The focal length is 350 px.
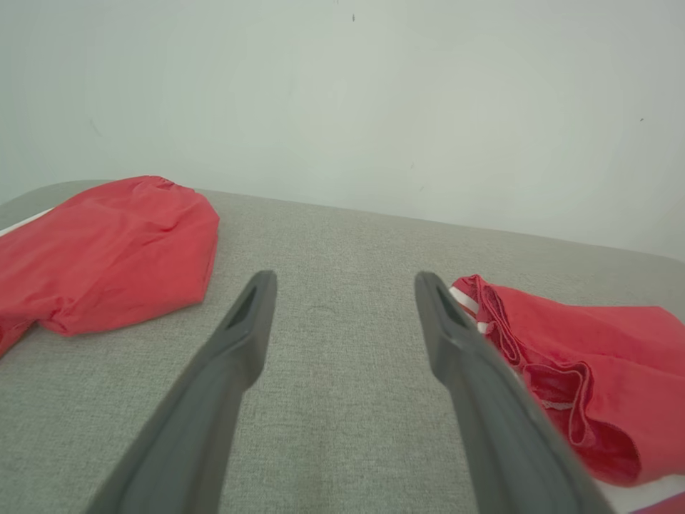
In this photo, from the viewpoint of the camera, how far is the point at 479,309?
0.271 metres

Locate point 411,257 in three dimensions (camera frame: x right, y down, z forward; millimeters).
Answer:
(73, 1, 376)

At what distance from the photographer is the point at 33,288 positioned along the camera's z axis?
0.711 ft

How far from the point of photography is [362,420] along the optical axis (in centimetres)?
20.7

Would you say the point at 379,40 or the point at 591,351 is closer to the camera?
the point at 591,351

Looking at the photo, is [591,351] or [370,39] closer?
[591,351]

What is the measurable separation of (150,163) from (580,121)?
786 mm

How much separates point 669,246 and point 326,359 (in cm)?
96.4

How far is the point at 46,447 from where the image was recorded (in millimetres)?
163

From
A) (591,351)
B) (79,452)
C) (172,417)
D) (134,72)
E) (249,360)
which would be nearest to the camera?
(172,417)

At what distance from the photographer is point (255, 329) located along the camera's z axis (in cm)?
8.5

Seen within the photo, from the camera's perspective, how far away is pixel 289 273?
30.9cm

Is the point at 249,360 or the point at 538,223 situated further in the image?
the point at 538,223

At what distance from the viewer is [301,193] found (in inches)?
26.14

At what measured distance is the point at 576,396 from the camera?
19.6 cm

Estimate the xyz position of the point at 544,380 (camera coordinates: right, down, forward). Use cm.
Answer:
(12.9, 7.9, 21.9)

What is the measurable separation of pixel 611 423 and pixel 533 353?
6.4cm

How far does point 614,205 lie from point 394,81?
0.544m

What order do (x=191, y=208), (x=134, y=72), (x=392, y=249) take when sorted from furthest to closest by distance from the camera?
(x=134, y=72), (x=392, y=249), (x=191, y=208)

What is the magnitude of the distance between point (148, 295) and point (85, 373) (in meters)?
0.059

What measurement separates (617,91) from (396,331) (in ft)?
2.240

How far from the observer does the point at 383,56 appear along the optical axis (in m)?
0.574

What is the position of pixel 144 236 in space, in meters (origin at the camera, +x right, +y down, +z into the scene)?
(-0.155, -0.016, 0.266)
